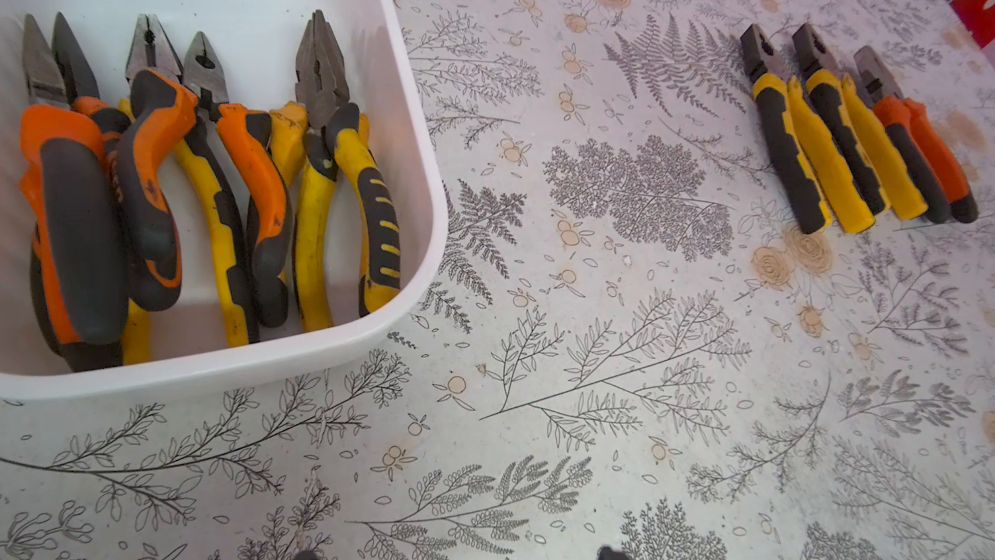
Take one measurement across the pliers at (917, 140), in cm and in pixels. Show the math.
True size ≈ 15.6 cm
Edges: (870, 46), (957, 220)
Size in pixels = sqrt((957 - 870)^2 + (220 - 46)^2) = 195 px
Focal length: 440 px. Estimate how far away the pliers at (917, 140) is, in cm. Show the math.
Distance = focal length * true size / size in pixels = 440 * 15.6 / 195 = 35.2 cm
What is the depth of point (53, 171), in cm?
14.0
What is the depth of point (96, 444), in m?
0.169
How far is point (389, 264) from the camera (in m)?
0.166
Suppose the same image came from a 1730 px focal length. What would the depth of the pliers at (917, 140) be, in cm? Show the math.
Distance = focal length * true size / size in pixels = 1730 * 15.6 / 195 = 138.4 cm
